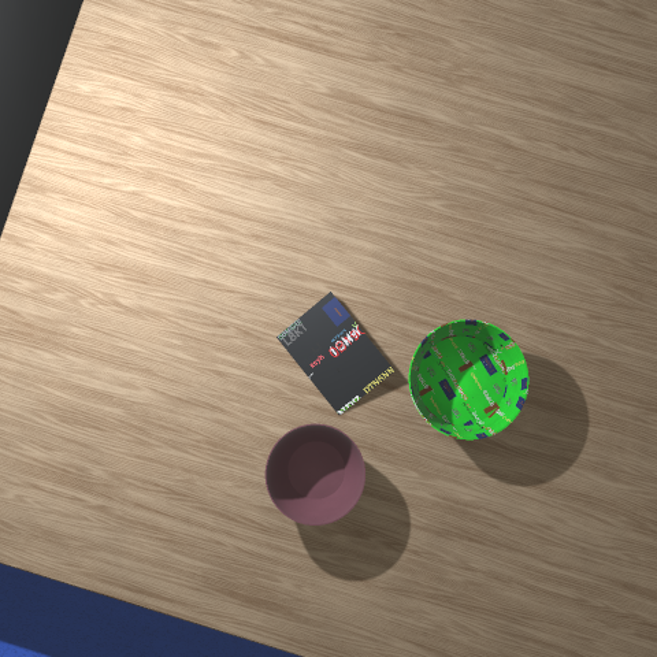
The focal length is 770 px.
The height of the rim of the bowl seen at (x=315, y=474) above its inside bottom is 59 mm.
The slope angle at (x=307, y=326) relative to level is 13 degrees.
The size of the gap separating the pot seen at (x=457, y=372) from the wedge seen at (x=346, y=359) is 24 mm.
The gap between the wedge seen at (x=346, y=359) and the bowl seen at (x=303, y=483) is 33 mm.
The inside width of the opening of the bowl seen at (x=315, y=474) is 118 mm.
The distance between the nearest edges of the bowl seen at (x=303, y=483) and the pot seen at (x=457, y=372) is 85 mm.
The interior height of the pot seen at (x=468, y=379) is 52 mm.
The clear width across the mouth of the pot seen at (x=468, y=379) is 143 mm.
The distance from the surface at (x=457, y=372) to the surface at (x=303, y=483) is 244 mm.
